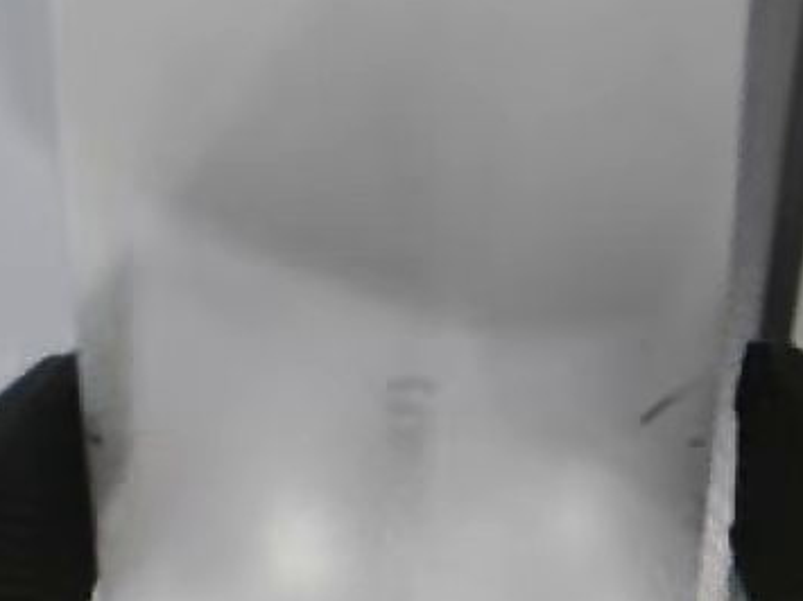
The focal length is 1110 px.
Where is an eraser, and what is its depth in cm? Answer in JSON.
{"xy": [403, 188], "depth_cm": 10.2}
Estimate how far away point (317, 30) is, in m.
0.098
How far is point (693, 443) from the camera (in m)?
0.109
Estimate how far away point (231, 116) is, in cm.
10.0
